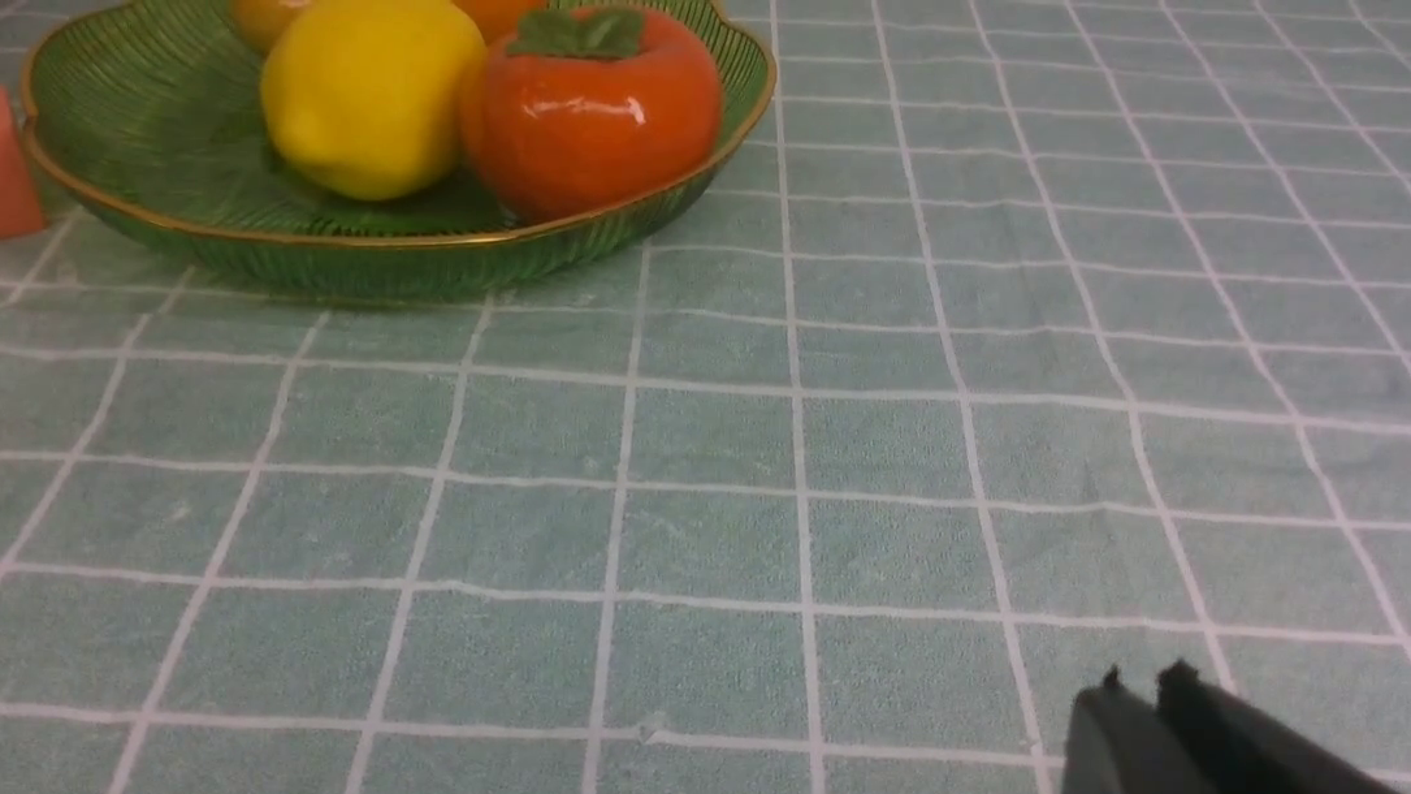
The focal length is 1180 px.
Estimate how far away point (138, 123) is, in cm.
41.9
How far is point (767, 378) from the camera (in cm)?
35.1
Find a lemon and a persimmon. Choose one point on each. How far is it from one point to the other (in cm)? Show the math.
Lemon: pixel (371, 60), depth ≈ 36.9 cm
Persimmon: pixel (591, 93), depth ≈ 36.5 cm
Gap in the image plane ≈ 7.0 cm
Depth gap = 36.9 - 36.5 = 0.4 cm
Straight-line distance = √(gap in the image plane² + depth gap²) = √(7.0² + 0.4²) = 7.0 cm
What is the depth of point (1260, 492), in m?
0.324
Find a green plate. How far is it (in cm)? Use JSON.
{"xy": [146, 141], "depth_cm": 41.7}
